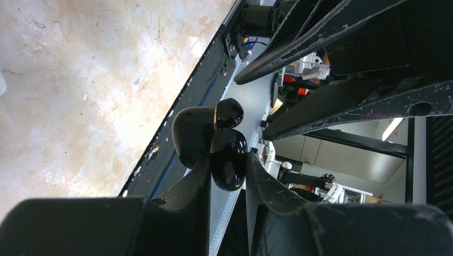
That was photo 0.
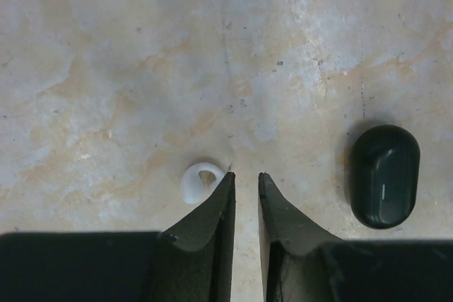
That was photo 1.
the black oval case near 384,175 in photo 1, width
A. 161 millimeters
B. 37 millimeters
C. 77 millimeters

B

